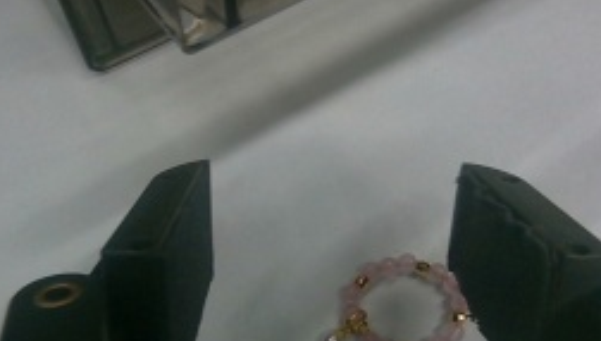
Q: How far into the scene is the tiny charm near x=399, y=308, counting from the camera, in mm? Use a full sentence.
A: The tiny charm near x=399, y=308 lies at roughly 122 mm from the camera.
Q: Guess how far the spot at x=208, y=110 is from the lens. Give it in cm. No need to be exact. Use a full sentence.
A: The spot at x=208, y=110 sits 15 cm from the camera.
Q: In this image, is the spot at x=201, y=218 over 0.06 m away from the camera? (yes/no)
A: Yes.
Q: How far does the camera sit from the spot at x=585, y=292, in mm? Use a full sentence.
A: The spot at x=585, y=292 lies at roughly 72 mm from the camera.
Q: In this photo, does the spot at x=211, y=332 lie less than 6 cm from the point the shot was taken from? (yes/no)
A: No.
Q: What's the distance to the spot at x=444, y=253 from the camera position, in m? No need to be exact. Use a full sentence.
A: The camera sees the spot at x=444, y=253 at a depth of 0.13 m.
